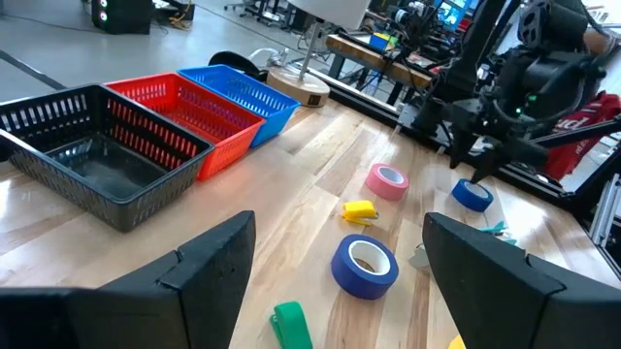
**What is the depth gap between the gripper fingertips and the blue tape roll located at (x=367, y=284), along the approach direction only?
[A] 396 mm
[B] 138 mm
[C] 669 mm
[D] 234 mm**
B

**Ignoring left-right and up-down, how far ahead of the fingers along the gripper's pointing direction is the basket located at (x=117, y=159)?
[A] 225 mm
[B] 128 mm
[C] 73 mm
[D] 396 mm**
A

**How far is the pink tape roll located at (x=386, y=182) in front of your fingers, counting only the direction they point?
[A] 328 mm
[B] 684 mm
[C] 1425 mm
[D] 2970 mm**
A

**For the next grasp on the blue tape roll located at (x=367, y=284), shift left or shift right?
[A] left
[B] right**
B

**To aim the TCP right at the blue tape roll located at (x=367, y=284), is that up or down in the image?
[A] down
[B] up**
A

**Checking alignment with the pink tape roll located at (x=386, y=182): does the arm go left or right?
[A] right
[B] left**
A

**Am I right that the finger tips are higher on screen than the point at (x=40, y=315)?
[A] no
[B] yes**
B

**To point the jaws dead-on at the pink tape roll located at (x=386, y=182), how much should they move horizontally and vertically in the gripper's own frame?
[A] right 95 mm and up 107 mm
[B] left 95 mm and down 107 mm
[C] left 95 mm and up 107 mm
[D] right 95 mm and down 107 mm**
D

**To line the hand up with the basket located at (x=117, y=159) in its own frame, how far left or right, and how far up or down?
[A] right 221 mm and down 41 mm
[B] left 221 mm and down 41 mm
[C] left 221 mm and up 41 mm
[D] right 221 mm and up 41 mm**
B

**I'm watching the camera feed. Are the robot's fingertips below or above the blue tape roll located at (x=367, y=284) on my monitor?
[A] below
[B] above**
B

